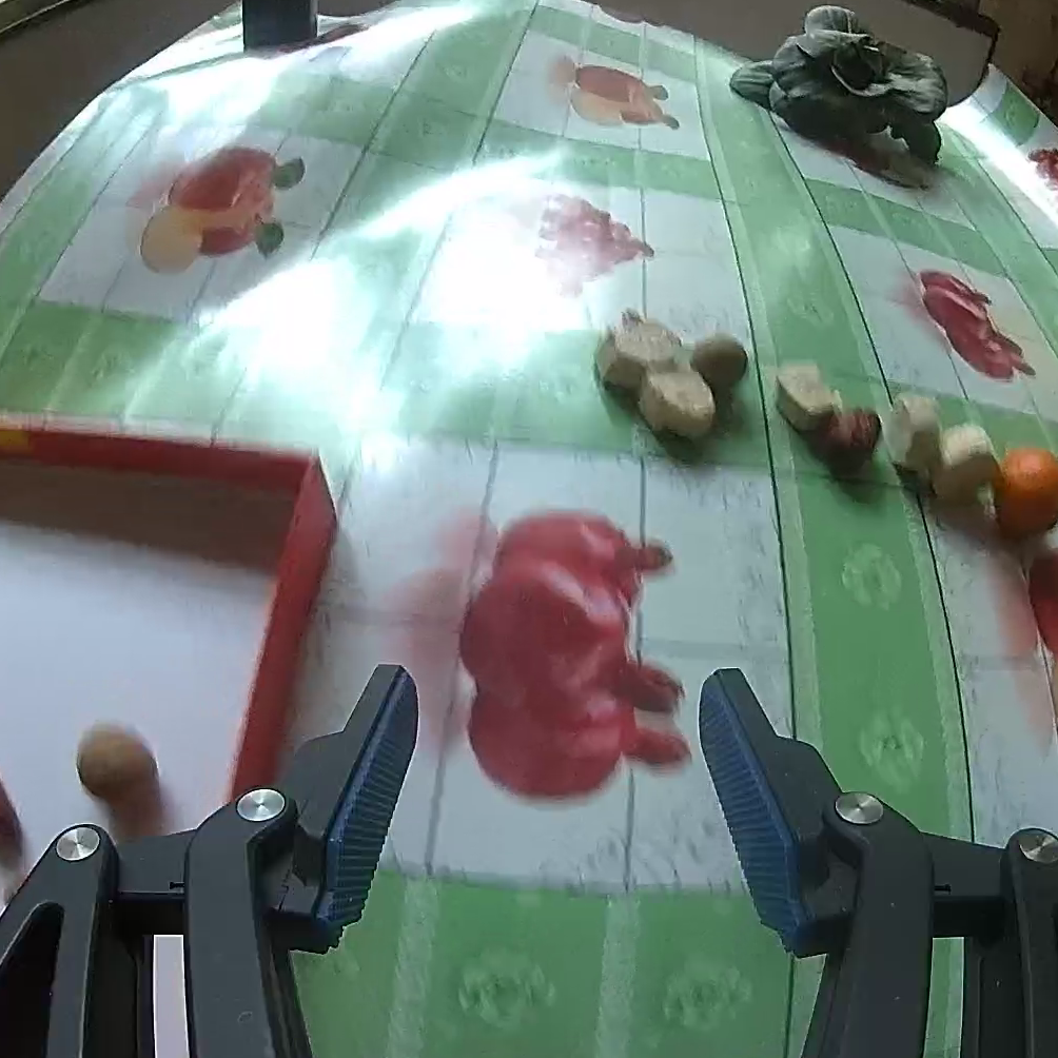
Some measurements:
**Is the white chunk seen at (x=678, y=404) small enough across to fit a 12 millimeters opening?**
Nope

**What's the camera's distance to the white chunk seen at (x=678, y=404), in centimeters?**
Close to 21.2 centimeters.

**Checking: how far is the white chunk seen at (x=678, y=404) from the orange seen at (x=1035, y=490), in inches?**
I'd say 5.5 inches.

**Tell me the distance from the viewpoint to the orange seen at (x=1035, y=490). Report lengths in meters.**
About 0.191 meters.

